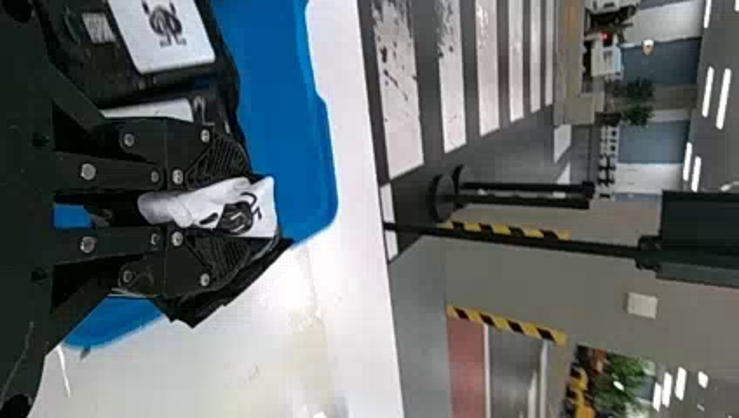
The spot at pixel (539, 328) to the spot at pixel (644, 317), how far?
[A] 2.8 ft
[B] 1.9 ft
[B] 1.9 ft
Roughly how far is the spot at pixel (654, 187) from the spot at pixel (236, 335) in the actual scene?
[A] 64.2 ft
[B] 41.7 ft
[B] 41.7 ft
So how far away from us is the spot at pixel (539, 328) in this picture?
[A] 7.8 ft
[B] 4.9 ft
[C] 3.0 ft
[A] 7.8 ft
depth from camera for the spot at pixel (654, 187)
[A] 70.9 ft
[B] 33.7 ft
[B] 33.7 ft
